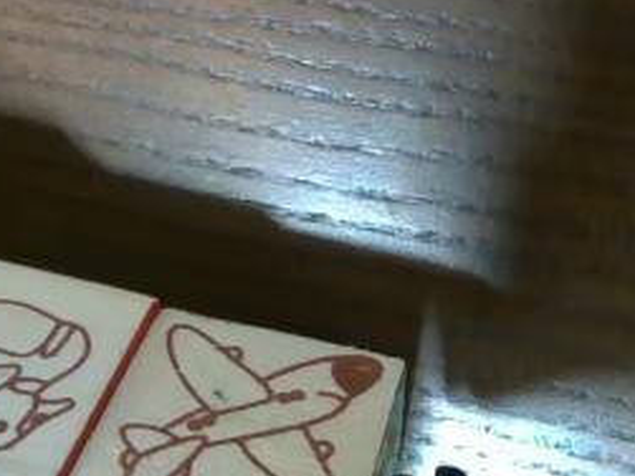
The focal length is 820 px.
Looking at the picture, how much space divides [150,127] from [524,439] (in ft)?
0.213

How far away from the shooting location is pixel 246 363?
0.308ft

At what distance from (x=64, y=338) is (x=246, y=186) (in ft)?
0.098

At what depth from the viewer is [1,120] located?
120 millimetres

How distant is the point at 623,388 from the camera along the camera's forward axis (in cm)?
10.1

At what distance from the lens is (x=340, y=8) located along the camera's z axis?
10.0cm

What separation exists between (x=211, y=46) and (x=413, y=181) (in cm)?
3.1

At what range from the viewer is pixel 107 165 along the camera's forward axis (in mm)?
116

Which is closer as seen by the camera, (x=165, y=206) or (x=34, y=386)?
(x=34, y=386)

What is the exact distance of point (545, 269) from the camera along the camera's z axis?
3.96 inches

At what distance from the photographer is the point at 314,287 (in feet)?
0.365

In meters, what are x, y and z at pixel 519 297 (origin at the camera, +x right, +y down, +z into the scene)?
(0.026, 0.008, 0.102)

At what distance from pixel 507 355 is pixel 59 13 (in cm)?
7.4

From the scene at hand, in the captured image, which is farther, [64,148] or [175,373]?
[64,148]

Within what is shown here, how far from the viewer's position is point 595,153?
9.5 centimetres

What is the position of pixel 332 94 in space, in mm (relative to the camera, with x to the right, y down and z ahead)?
(2, -18, 104)

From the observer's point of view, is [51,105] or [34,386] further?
[51,105]

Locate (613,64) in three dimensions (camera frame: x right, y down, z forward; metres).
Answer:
(0.034, -0.020, 0.092)

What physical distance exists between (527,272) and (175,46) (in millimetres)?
54

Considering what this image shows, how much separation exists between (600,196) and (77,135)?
0.070 meters

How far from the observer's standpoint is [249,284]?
114mm
